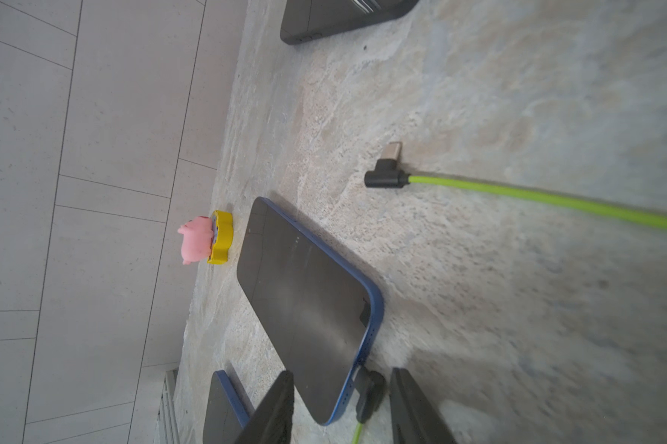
depth reading for the black plug seen at (387,176) (inches) = 4.2
planar TCP move to the black plug seen at (387,176) (inches; count right and down as positive) = 0.5, -2.4
